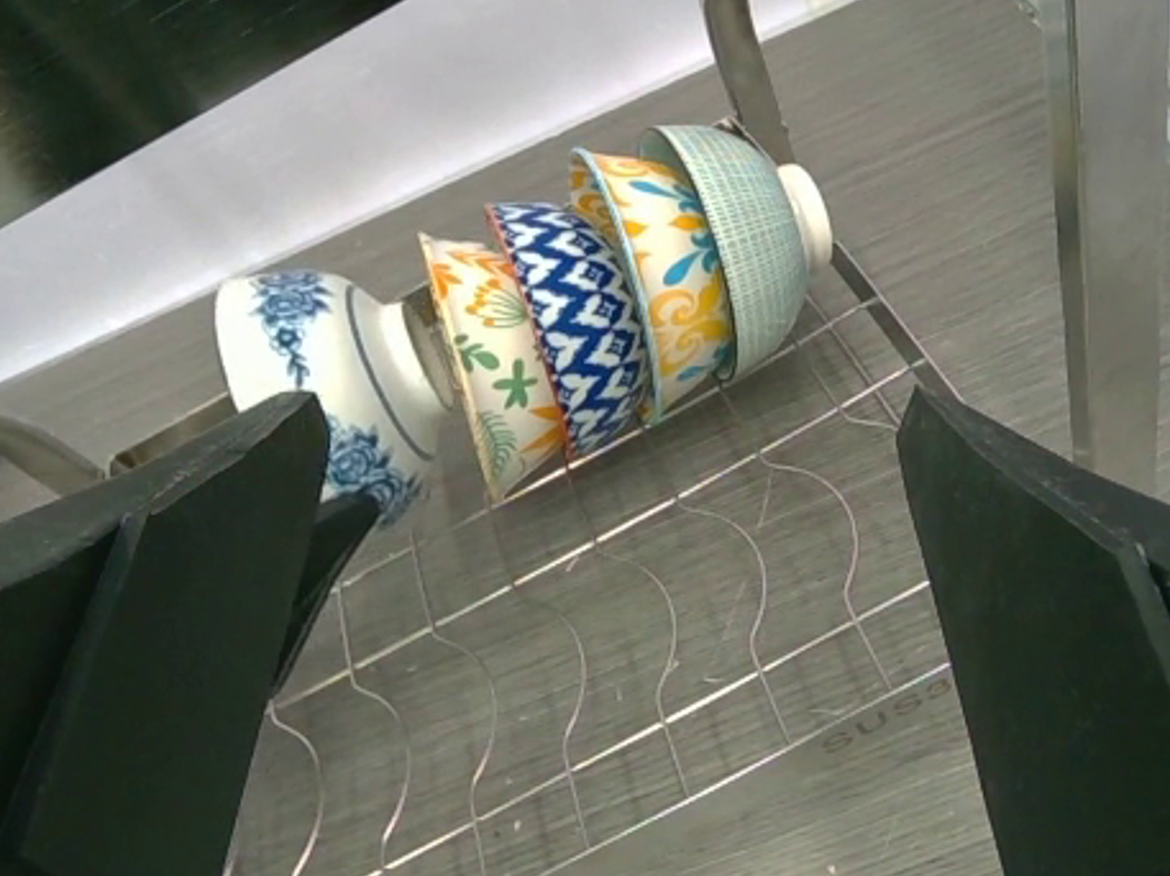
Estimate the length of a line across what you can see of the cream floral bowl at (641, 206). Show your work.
True size ≈ 9.5 cm
Edges: (621, 158), (698, 386)
Size in the image = √((698 − 621)² + (386 − 158)²) = 241 px
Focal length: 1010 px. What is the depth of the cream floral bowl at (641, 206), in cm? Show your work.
Depth = focal length × true size / size in the image = 1010 × 9.5 / 241 = 39.8 cm
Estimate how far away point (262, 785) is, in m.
0.45
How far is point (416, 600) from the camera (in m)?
0.48
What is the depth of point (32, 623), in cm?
7.8
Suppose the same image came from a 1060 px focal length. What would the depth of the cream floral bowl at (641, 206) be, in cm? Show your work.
Depth = focal length × true size / size in the image = 1060 × 9.5 / 241 = 41.8 cm
